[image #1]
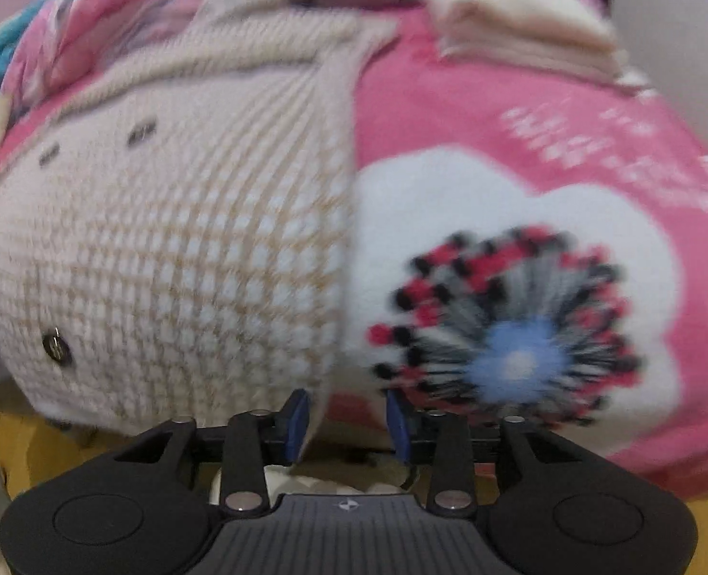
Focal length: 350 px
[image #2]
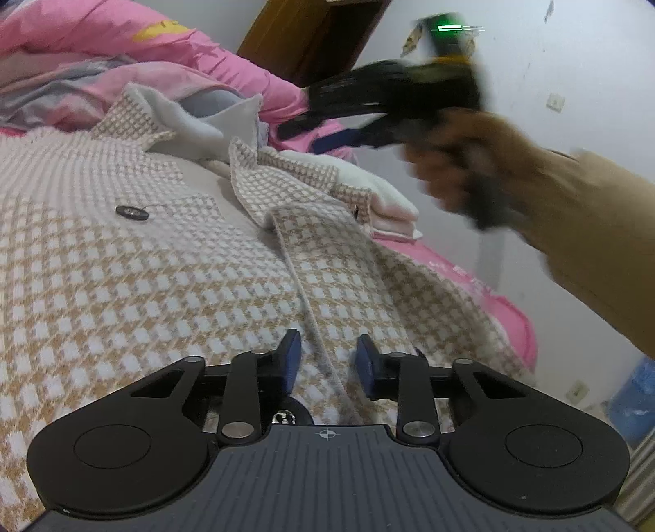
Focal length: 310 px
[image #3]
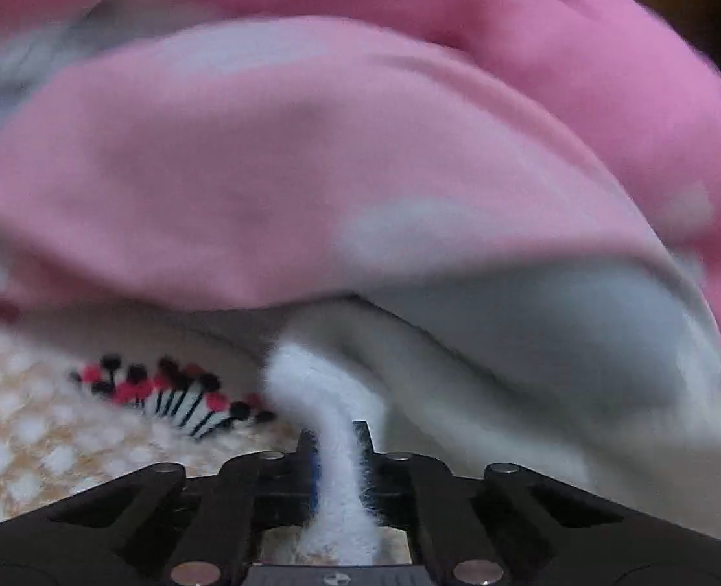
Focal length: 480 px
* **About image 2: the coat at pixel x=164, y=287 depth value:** 13 centimetres
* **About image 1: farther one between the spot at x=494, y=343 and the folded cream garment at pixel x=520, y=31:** The folded cream garment at pixel x=520, y=31
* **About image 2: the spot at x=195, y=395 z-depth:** 8 centimetres
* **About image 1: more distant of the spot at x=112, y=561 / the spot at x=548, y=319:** The spot at x=548, y=319
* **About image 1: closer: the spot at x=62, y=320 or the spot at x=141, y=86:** The spot at x=62, y=320
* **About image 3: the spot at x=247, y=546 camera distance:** 6 centimetres
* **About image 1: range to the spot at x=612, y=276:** 15 centimetres
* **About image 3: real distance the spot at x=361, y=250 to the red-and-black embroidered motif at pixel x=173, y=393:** 9 centimetres
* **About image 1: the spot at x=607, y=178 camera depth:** 19 centimetres
